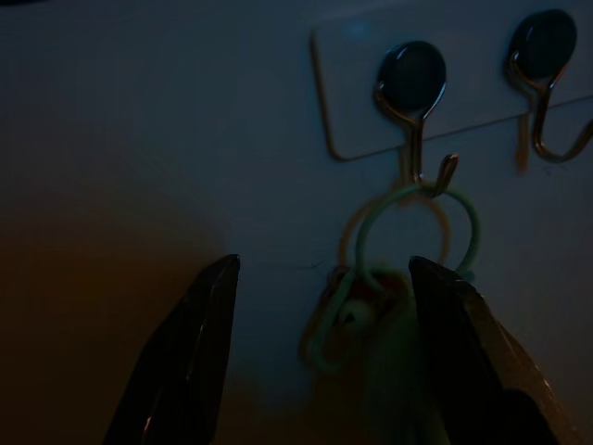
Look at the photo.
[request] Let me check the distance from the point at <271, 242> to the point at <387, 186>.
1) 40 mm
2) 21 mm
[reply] 1)
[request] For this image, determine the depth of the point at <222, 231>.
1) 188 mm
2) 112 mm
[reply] 2)
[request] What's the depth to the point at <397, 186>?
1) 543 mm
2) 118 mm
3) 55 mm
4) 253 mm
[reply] 2)
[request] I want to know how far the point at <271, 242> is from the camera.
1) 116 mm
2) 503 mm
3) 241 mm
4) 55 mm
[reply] 1)
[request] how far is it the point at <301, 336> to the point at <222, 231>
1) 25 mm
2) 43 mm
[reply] 2)
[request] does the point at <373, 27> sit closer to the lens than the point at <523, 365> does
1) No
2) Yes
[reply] 1)
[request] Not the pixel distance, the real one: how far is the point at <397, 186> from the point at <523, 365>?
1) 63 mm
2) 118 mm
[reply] 1)
